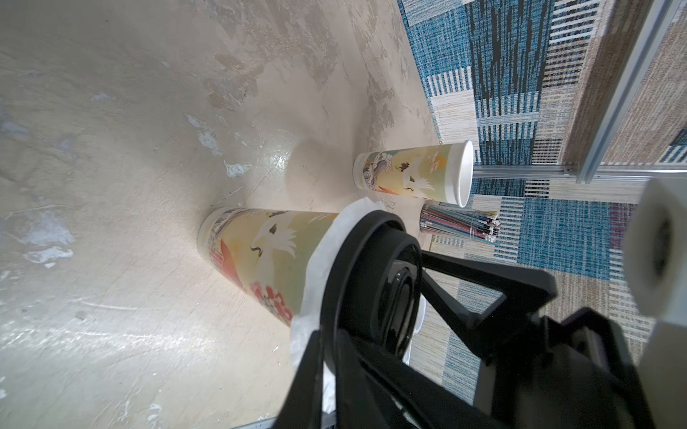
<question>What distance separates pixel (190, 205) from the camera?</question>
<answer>8.5 inches.</answer>
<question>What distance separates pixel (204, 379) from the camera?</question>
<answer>9.5 inches.</answer>
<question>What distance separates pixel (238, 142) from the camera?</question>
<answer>9.7 inches.</answer>
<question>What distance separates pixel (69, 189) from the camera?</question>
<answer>6.2 inches.</answer>
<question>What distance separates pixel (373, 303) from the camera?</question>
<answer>4.2 inches.</answer>
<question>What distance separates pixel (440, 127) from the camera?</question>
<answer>30.4 inches.</answer>
